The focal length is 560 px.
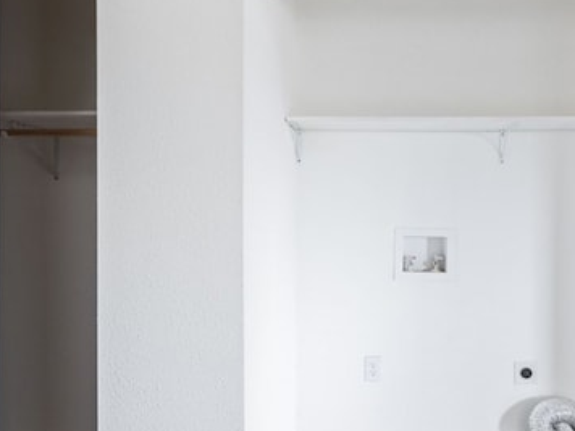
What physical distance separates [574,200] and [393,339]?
105 cm

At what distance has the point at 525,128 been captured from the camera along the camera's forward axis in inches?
94.5

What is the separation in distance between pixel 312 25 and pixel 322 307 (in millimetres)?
1313

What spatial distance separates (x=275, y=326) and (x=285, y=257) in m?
0.31

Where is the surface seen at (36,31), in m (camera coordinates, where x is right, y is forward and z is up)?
(-1.17, 2.82, 0.87)

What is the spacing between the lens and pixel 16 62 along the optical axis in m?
2.83

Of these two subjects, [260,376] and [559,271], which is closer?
[260,376]

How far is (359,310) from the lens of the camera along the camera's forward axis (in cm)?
260

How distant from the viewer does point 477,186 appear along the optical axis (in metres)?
2.52

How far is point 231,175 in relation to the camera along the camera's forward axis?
156 centimetres

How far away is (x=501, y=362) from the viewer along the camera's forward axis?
252 centimetres

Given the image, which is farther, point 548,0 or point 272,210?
point 548,0

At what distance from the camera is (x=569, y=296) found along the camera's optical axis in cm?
248

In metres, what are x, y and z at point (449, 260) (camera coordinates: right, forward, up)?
(0.75, 2.54, -0.21)

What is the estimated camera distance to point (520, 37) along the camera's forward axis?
2.49m

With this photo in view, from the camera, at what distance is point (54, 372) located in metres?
2.82

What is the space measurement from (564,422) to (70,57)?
2811mm

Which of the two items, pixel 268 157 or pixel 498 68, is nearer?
pixel 268 157

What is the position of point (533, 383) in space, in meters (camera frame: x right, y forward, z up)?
(1.14, 2.50, -0.78)

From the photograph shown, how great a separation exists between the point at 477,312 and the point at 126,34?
186 cm

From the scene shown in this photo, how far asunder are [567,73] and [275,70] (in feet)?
4.52
